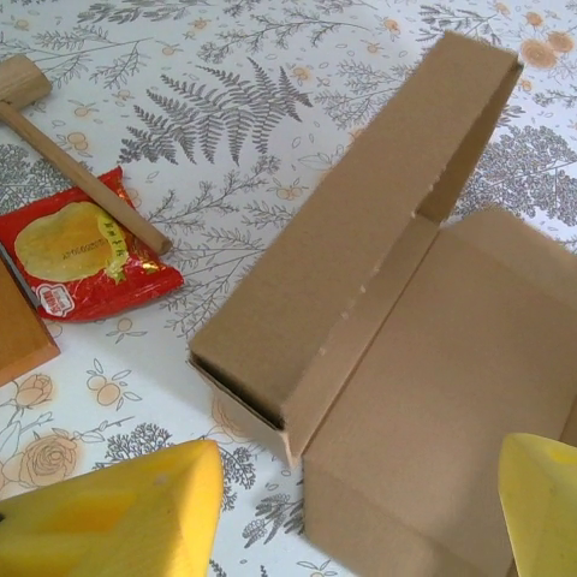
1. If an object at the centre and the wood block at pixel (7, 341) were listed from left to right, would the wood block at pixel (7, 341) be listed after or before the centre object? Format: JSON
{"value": "before"}
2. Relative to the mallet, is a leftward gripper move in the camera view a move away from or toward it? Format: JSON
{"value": "toward"}
